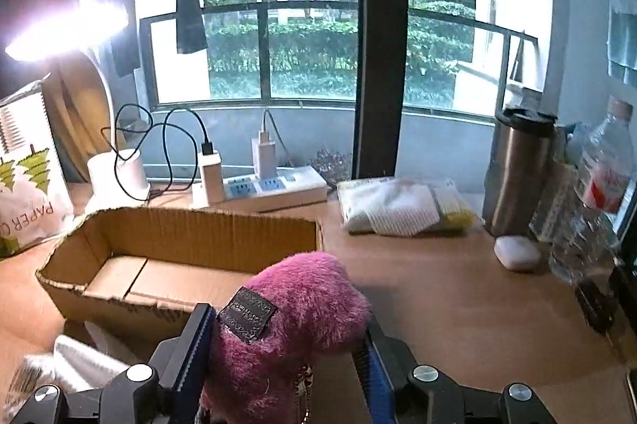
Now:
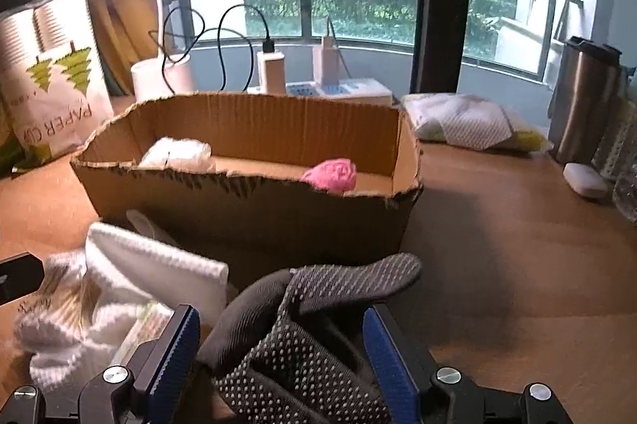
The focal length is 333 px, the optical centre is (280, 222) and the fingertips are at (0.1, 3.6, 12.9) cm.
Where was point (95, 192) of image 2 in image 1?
[58, 299]
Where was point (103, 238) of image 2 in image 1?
[67, 350]
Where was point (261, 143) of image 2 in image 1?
[198, 252]
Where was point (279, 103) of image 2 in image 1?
[210, 218]
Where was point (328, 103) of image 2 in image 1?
[253, 216]
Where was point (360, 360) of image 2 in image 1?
out of view
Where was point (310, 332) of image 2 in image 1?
out of view
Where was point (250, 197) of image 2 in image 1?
[177, 321]
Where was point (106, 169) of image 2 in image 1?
[65, 290]
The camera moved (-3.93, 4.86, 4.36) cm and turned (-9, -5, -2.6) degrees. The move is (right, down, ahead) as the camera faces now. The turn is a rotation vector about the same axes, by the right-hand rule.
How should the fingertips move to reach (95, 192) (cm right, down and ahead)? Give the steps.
Same point in image 1: (58, 299)
Lens distortion: too large to triangulate
Depth by eye ≈ 24.2 cm
Right of the camera ≈ -15.3 cm
Down from the camera ≈ -2.5 cm
Offset = (right, down, depth) − fingertips = (-15.3, -2.5, 24.2) − (0.1, 3.6, 12.9) = (-15.4, -6.1, 11.3) cm
Between the fingers? no
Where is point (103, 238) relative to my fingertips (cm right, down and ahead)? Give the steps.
Same point in image 1: (67, 350)
Lens distortion: too large to triangulate
Depth by eye ≈ 18.9 cm
Right of the camera ≈ -11.2 cm
Down from the camera ≈ 1.0 cm
Offset = (right, down, depth) − fingertips = (-11.2, 1.0, 18.9) − (0.1, 3.6, 12.9) = (-11.3, -2.6, 6.0) cm
Between the fingers? no
